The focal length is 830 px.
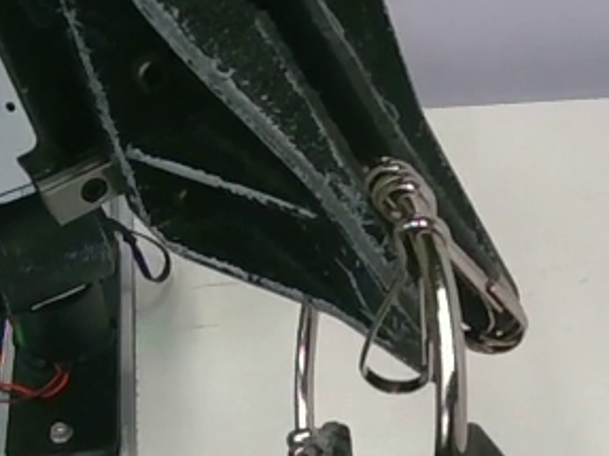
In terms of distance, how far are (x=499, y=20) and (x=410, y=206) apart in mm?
734

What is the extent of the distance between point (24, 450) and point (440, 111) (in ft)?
1.612

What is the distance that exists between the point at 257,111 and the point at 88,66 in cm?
3.8

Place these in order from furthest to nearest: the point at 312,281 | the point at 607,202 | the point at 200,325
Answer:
the point at 607,202, the point at 200,325, the point at 312,281

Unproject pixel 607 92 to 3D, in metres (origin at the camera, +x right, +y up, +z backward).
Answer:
(0.333, 0.150, -0.899)

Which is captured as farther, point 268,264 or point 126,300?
point 126,300

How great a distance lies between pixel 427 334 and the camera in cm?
13.8

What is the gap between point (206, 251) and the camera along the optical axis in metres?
0.183

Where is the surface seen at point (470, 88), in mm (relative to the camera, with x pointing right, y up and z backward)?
(175, 146, -878)

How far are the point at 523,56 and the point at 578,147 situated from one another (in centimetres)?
13.4

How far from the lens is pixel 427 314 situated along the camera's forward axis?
13.7 centimetres

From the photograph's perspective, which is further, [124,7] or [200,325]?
[200,325]

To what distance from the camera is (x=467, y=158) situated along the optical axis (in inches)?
29.97

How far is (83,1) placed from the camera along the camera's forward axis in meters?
0.155

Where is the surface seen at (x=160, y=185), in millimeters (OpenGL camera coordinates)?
(-29, 8, -178)

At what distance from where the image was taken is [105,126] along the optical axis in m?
0.172

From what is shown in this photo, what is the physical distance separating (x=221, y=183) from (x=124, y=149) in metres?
0.020

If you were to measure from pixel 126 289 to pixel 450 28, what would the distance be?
0.414m

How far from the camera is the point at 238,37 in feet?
0.482

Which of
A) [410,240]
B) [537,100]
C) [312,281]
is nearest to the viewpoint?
[410,240]

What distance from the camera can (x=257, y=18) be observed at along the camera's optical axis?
0.150 metres

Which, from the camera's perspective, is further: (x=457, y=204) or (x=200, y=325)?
(x=200, y=325)

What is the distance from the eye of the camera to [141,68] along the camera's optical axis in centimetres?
16.5
